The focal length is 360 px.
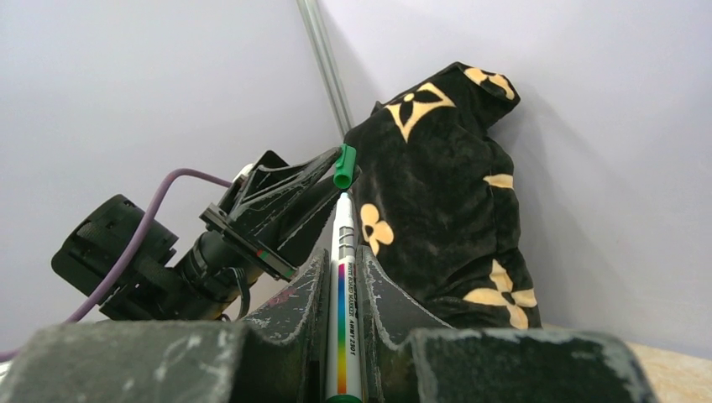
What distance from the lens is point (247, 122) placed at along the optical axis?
0.761m

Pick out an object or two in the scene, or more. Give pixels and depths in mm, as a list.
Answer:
- cap (344,167): 222 mm

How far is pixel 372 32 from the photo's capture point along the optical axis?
0.824 metres

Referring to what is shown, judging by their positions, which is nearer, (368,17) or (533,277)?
(533,277)

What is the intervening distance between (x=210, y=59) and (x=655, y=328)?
37.23 inches

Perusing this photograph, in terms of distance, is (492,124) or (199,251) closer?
(199,251)

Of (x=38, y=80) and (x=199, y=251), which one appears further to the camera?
(x=38, y=80)

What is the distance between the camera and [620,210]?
587 millimetres

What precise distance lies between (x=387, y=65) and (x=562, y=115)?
391 mm

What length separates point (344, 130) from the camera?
0.943 meters

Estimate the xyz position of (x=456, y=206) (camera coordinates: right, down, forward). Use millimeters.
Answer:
(168, 5, 610)

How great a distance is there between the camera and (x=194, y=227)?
2.279 feet

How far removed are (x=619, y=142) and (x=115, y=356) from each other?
68.8 cm

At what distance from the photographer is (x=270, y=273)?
0.258 meters

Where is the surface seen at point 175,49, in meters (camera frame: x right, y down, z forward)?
(-0.338, -0.289, 0.670)

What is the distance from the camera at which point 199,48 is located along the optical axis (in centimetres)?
69.8

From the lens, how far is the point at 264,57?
78.7 cm

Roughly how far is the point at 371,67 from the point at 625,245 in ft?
2.066
